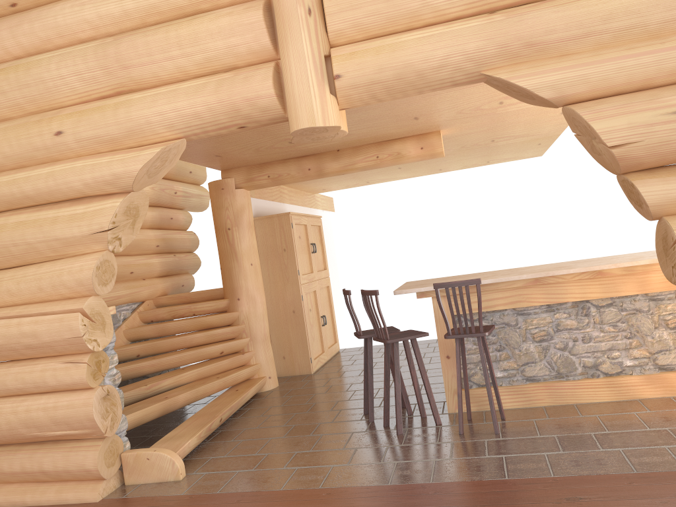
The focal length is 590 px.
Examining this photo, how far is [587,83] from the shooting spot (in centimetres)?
384

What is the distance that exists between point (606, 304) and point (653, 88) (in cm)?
225

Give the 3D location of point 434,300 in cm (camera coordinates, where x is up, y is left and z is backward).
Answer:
(-45, -94, -570)

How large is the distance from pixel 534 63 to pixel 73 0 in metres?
3.61

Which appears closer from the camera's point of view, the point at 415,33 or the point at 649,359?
the point at 415,33

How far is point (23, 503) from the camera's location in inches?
188

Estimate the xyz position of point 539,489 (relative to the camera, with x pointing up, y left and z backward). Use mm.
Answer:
(-1519, -1298, -3769)

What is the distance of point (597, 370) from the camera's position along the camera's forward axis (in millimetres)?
5443

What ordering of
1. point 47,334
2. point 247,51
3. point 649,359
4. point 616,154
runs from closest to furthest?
point 616,154 < point 247,51 < point 47,334 < point 649,359

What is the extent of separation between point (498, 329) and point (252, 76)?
327 centimetres

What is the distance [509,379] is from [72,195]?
4259 millimetres

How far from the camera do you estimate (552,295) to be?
5.46 meters

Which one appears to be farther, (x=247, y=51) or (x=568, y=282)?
(x=568, y=282)

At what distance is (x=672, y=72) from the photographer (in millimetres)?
3738

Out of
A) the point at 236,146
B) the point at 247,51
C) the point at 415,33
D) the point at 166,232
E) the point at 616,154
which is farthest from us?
the point at 166,232

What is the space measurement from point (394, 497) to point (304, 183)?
7214 mm

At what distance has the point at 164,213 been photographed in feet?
28.3

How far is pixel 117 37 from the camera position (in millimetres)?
4574

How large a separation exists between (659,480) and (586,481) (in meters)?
0.42

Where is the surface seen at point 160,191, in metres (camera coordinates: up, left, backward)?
(0.89, 2.56, -8.45)

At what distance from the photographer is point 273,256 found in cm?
869

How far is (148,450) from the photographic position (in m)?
4.94

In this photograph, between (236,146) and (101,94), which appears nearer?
(101,94)
